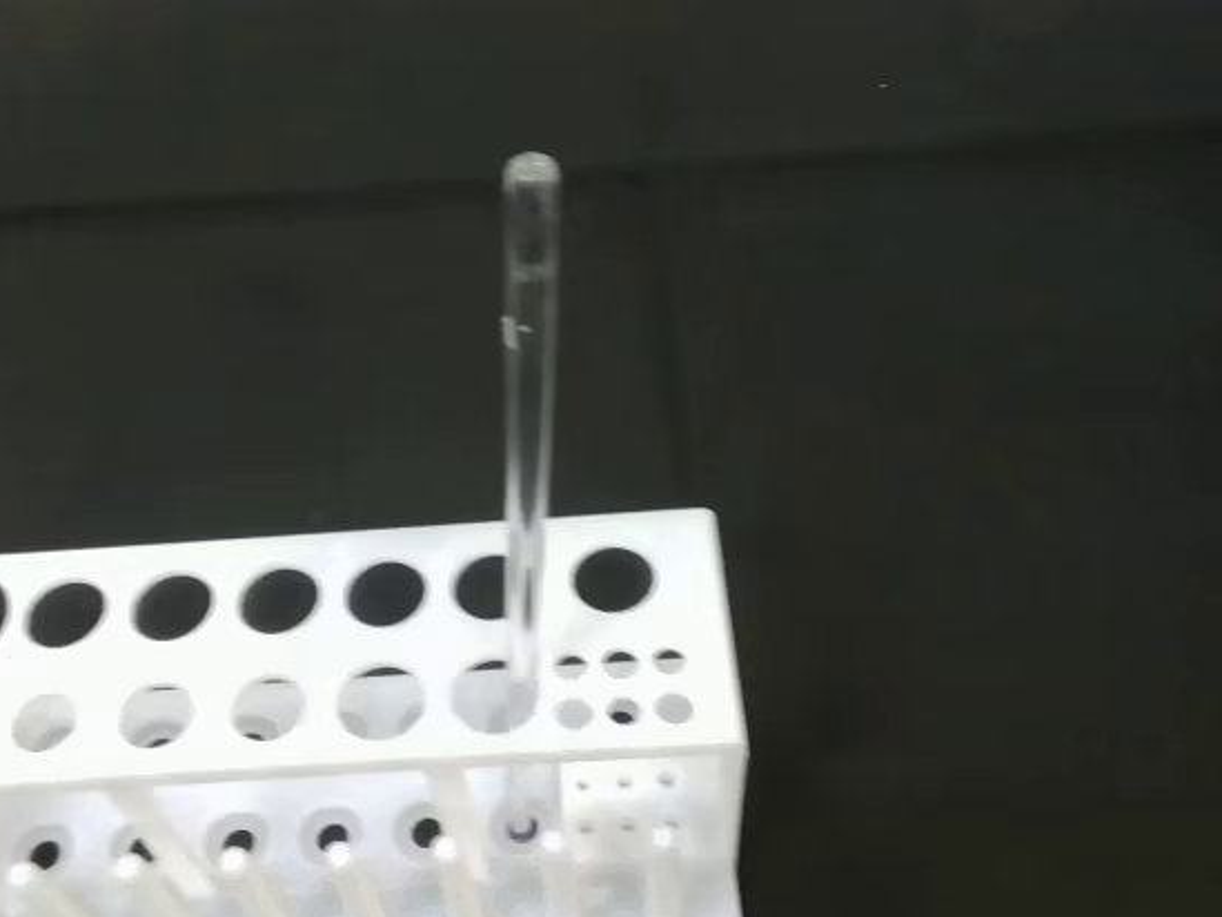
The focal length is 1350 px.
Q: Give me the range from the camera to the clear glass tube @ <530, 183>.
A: About 20.7 cm.
